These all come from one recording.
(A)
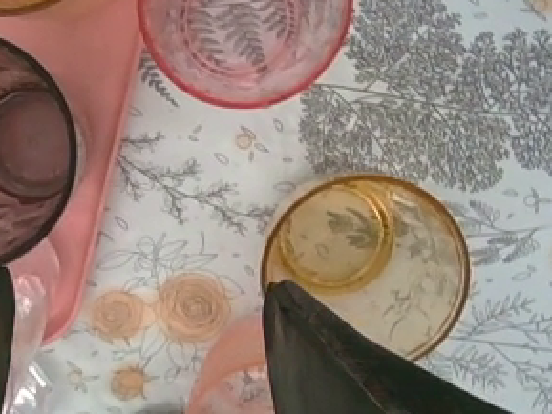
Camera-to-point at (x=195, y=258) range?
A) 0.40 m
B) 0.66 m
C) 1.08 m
A)
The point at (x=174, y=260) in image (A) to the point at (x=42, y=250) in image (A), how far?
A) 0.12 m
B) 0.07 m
B)
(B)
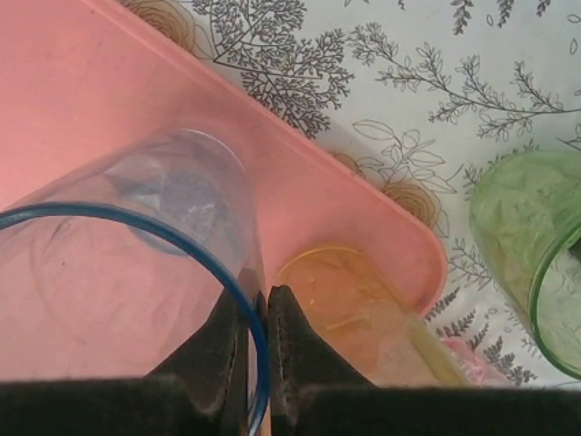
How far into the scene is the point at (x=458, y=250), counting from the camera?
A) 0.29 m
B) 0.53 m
A)
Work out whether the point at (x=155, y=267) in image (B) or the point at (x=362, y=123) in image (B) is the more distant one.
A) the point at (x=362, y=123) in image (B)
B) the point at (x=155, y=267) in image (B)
A)
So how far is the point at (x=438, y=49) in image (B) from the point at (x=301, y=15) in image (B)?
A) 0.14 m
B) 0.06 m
B)
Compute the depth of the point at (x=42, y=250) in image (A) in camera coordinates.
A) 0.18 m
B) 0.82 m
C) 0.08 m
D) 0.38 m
D)
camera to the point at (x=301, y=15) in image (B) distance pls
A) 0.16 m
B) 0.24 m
B)
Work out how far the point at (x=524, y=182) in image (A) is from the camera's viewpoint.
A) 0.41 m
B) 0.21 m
A)
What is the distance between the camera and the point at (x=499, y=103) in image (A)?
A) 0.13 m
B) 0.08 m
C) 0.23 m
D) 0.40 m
D)
